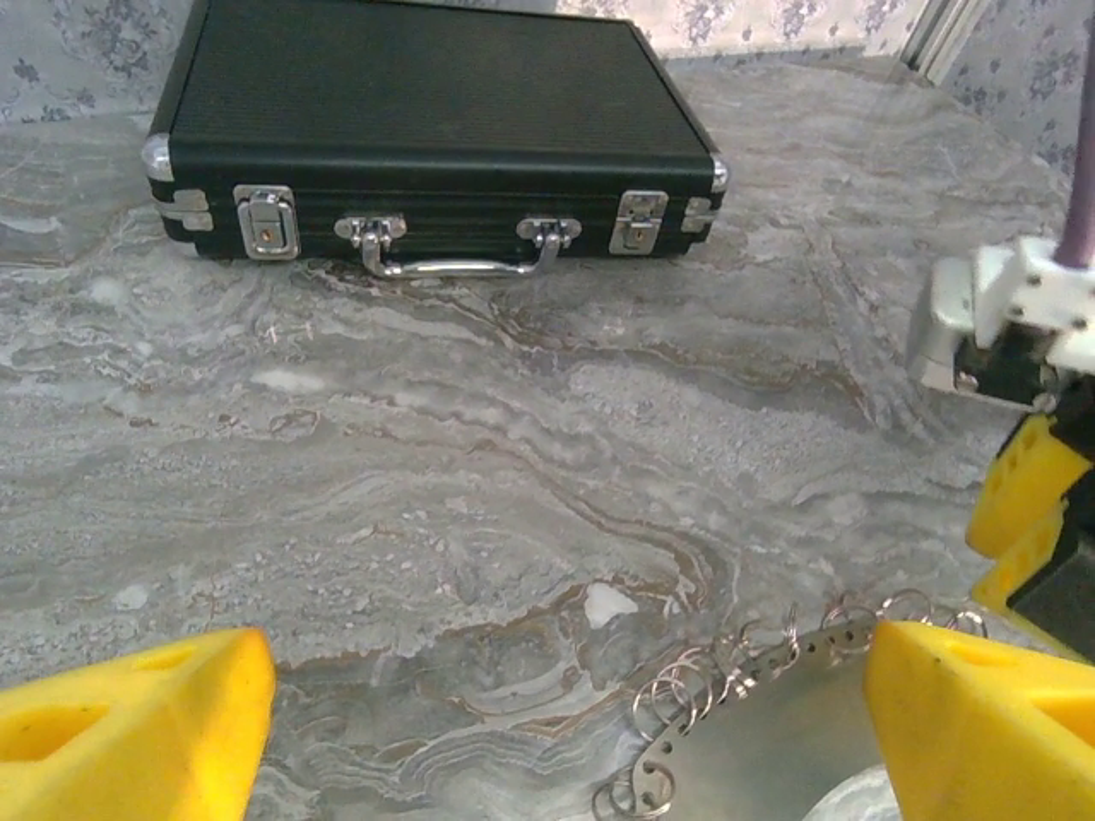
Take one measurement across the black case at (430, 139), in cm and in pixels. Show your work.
Physical size ≈ 28.9 cm
Opposite edges: (146, 139), (710, 139)
Apparent size = 710 − 146 = 564 px
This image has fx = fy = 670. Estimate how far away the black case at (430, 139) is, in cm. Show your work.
Depth = focal length × physical size ÷ apparent size = 670 × 28.9 ÷ 564 = 34.3 cm
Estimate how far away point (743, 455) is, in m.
0.332
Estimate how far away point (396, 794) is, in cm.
22.0
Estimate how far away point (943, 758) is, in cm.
7.6
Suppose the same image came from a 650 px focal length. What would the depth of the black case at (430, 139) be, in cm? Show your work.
Depth = focal length × physical size ÷ apparent size = 650 × 28.9 ÷ 564 = 33.3 cm
